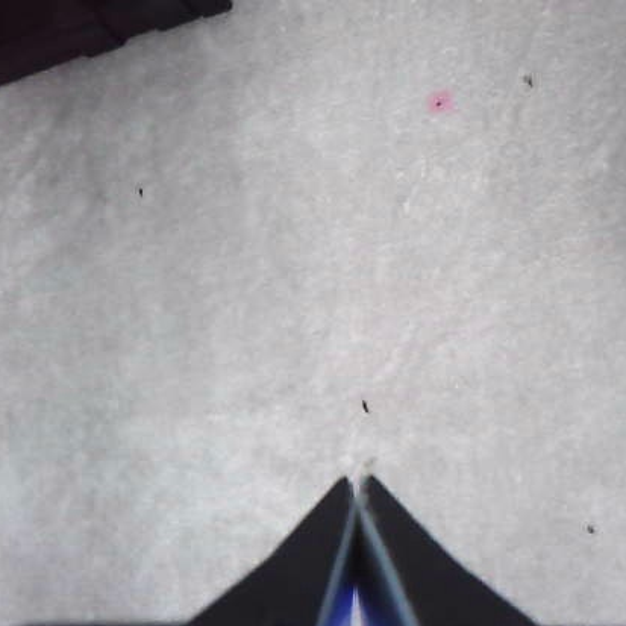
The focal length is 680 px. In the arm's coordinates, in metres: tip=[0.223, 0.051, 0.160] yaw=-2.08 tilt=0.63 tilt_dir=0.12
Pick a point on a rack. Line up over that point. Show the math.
Rack: at (14, 38)
Spot straight below the gripper: (507, 472)
Gap right in the picture ~ -0.246 m
Gap up in the picture ~ 0.220 m
Picture right, in the arm's axes = (cos(yaw), sin(yaw)) = (cos(-2.08), sin(-2.08)) = (-0.487, -0.873)
Picture up, in the arm's axes = (-sin(yaw), cos(yaw)) = (0.873, -0.487)
Move = gap right * picture right + gap up * picture up = -0.246 * (-0.487, -0.873) + 0.220 * (0.873, -0.487) = (0.312, 0.108) m
Goal = tip + move = (0.223, 0.051) + (0.312, 0.108) = (0.535, 0.159) m
Distance to move = sqrt(0.312**2 + 0.108**2) = 0.330 m
Lined up to begin with (within 0.02 m)? 0.330 >= 0.02, so no
